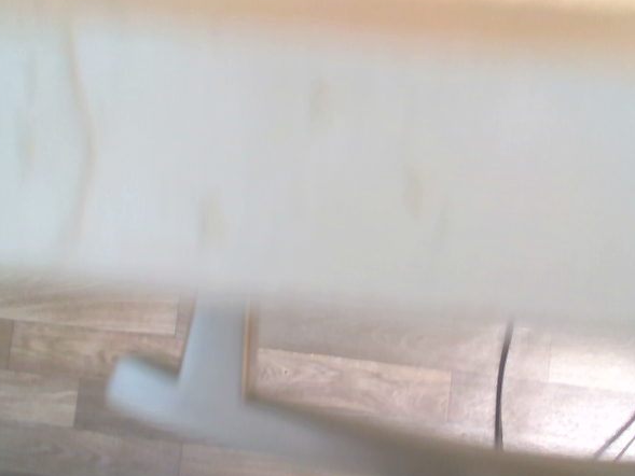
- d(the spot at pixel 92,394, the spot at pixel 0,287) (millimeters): 197
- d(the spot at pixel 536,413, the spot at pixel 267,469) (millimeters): 359
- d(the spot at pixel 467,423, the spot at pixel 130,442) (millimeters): 446
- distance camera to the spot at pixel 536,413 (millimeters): 856
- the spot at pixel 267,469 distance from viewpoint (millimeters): 876
